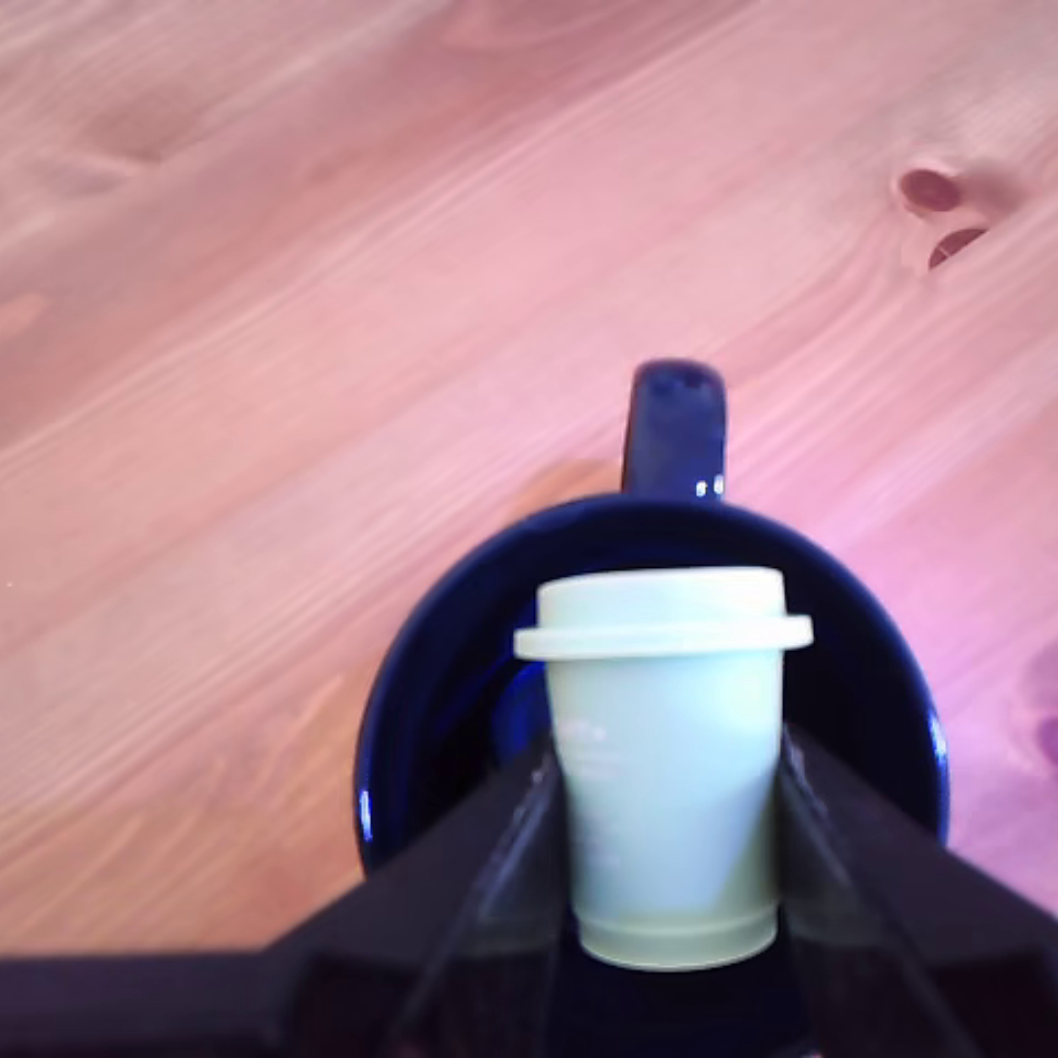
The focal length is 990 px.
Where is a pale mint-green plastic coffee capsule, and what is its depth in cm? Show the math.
Location: (666, 759)
Edges: (659, 569), (682, 969)
Apparent size = √((682 − 659)² + (969 − 569)²) = 401 px
Actual size ≈ 4.3 cm
Depth = focal length × actual size ÷ apparent size = 990 × 4.3 ÷ 401 = 10.6 cm
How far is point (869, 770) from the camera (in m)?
0.153
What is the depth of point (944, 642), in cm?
24.0
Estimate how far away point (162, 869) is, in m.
0.218
